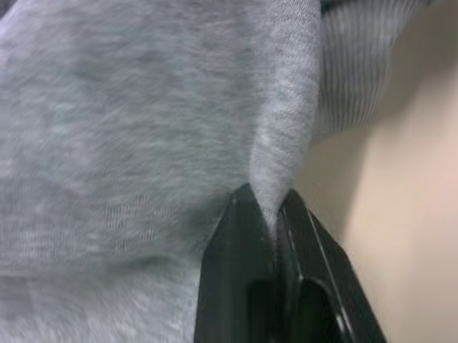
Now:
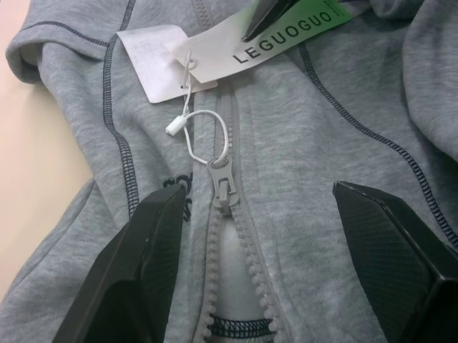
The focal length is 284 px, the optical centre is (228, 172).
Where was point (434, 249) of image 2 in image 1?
on the gripper
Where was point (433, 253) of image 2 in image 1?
on the gripper
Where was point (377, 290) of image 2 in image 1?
on the gripper
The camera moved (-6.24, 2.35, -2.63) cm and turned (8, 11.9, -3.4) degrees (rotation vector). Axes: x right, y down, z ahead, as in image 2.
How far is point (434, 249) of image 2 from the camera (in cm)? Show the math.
In image 1: it moves with the camera, so can't triangulate
Depth ≈ 6.1 cm
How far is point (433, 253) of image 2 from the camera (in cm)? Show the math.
In image 1: it moves with the camera, so can't triangulate
Depth ≈ 6.0 cm
